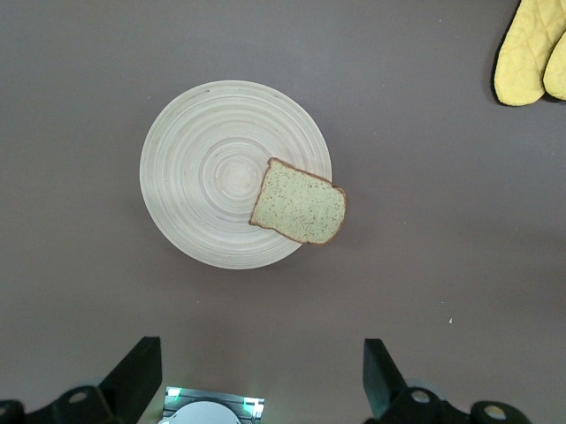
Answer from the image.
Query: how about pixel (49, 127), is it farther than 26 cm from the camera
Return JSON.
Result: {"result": true}
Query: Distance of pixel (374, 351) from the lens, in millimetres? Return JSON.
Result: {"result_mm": 136}
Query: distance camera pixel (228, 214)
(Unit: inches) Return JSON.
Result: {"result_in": 22.7}
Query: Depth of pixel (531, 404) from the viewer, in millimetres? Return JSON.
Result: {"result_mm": 715}
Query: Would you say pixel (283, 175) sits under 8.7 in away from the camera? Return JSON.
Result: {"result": false}
